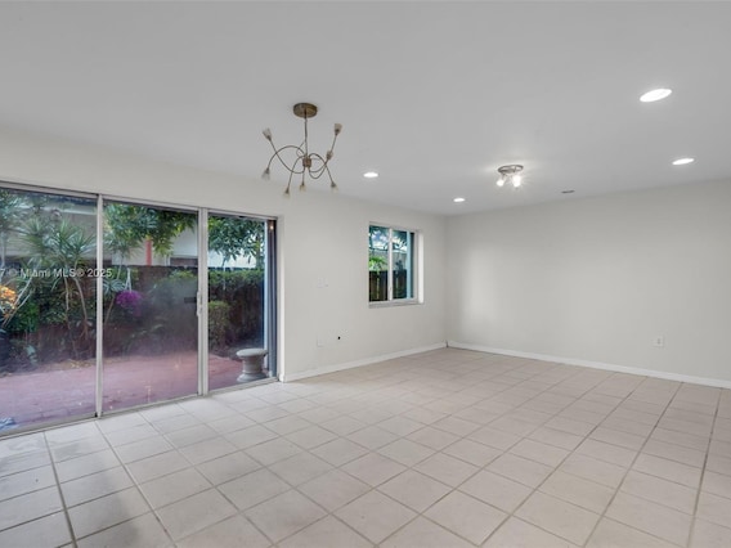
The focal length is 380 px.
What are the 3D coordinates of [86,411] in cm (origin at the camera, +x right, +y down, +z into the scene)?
(-252, 124, 338)

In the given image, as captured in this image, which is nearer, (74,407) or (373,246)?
(74,407)

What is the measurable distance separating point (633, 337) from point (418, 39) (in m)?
4.95

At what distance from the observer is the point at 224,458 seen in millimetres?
2664

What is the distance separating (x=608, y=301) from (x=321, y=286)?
390 centimetres

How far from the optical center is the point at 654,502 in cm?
220

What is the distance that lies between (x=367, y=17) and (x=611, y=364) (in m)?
5.39

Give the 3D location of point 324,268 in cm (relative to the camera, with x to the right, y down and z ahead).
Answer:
(-54, -8, 505)

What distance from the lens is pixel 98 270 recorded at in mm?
3399

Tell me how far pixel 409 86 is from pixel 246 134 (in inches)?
55.2

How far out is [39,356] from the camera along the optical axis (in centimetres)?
316

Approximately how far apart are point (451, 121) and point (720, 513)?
9.32 ft

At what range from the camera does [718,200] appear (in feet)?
14.7

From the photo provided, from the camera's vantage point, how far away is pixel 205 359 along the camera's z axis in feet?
13.3

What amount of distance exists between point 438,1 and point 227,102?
4.90ft

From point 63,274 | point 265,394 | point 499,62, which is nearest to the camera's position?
point 499,62

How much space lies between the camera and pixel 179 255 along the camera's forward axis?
3912 mm

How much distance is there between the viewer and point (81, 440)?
293cm

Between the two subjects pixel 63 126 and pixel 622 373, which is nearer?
pixel 63 126

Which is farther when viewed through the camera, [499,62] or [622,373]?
[622,373]

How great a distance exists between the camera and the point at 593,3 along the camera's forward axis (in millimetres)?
1615

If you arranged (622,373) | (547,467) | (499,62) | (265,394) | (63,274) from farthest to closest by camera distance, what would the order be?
(622,373) > (265,394) > (63,274) > (547,467) > (499,62)

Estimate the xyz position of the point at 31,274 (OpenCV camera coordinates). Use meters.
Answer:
(-2.77, 0.01, 3.10)
